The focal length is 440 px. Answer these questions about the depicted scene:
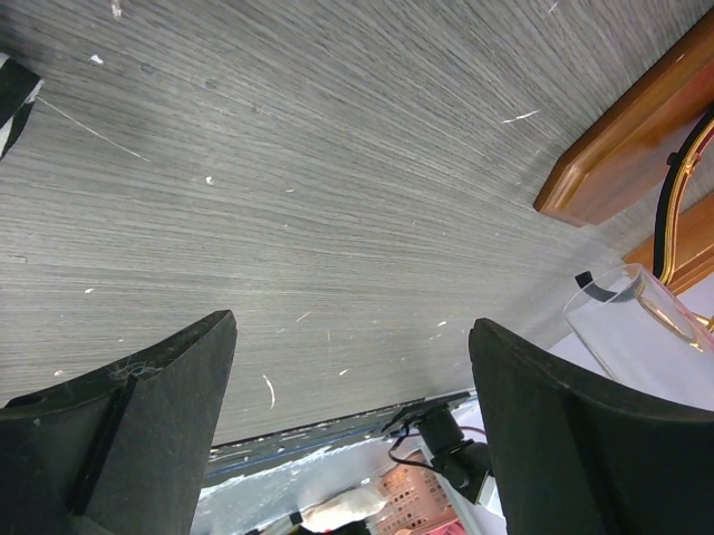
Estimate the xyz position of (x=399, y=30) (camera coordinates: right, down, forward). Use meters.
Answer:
(0.015, -0.085, 0.154)

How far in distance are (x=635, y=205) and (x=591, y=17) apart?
28.1cm

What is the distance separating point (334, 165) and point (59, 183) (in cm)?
10.2

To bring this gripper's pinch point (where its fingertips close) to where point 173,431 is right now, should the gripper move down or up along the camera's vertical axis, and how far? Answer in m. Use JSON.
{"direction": "down", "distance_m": 0.021}

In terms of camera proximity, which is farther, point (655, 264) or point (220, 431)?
point (220, 431)

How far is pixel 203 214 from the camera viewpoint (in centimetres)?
17.9

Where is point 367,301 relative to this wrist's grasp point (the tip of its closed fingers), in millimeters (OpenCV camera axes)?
(10, 6, 162)

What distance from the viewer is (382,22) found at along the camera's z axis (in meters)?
0.148

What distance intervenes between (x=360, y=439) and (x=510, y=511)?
1.953ft

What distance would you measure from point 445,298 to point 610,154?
16.5 cm

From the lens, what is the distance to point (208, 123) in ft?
0.487

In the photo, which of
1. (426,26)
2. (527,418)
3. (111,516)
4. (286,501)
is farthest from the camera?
(286,501)

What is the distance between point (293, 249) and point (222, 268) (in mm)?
37

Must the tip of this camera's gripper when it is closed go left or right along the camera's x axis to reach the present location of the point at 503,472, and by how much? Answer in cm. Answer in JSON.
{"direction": "right", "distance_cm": 4.1}

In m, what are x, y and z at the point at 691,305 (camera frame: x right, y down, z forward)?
(0.573, 0.063, 0.741)

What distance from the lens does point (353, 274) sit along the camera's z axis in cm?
27.4

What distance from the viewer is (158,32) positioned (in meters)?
0.120

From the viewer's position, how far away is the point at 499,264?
37.3 cm

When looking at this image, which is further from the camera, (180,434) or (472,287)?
(472,287)

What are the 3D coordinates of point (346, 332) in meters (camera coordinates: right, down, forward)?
(-0.008, 0.049, 0.338)

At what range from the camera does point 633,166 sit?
0.986 feet

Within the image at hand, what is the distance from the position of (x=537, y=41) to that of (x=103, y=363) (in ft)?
0.858

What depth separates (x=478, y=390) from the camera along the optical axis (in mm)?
139

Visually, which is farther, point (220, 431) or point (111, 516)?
point (220, 431)

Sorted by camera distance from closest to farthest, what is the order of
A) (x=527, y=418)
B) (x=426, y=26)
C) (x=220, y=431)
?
(x=527, y=418) < (x=426, y=26) < (x=220, y=431)

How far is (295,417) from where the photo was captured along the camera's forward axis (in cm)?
45.1

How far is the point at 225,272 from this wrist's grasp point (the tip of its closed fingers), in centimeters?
9.1
